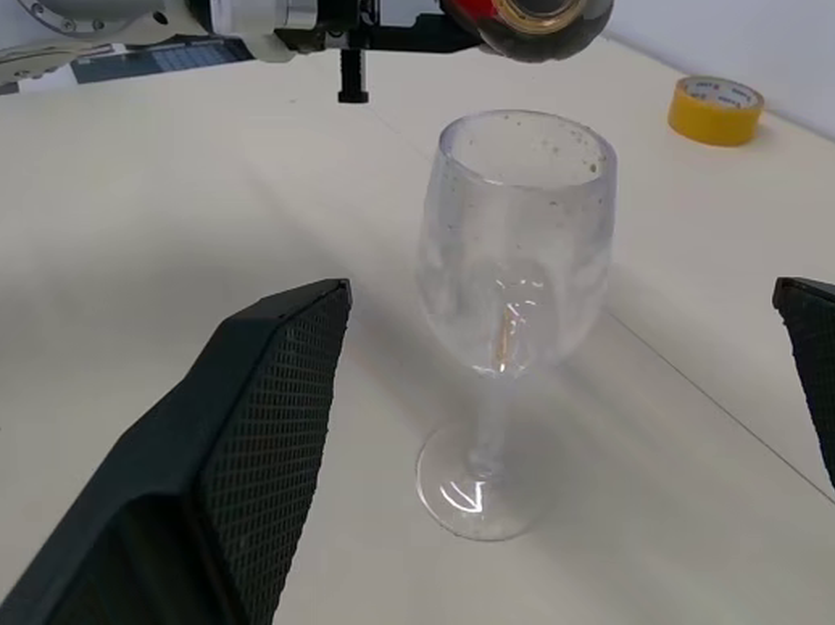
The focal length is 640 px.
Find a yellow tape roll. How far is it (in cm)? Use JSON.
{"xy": [716, 110], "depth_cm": 59.0}
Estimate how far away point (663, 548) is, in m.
0.282
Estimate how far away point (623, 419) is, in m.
0.338
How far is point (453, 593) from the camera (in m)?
0.260
